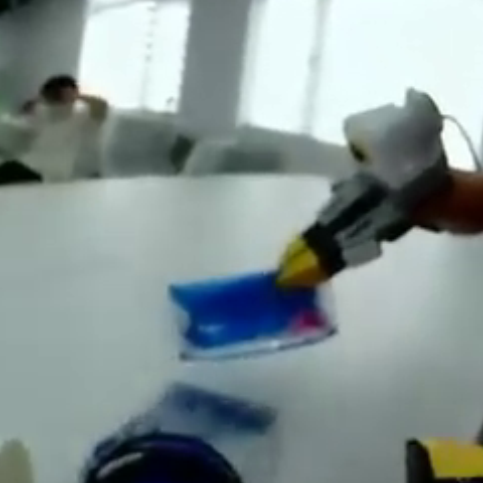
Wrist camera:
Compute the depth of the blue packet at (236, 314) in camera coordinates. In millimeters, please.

Roughly 364 millimeters.

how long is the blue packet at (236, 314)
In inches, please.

That's around 5.1 inches.

